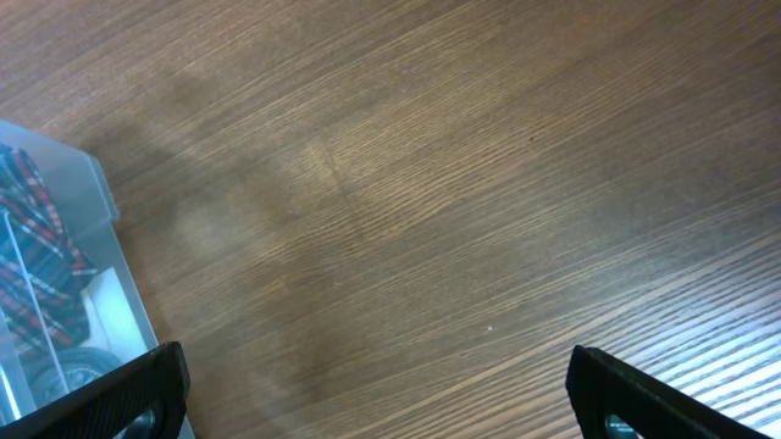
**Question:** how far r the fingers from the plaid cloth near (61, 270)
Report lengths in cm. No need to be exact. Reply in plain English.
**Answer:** My estimate: 29 cm.

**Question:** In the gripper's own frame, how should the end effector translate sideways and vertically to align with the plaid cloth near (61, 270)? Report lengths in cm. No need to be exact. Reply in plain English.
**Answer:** The gripper should go 23 cm left and 8 cm down.

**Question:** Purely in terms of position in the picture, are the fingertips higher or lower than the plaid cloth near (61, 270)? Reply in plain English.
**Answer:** In the picture, the fingertips appear lower than the plaid cloth near (61, 270).

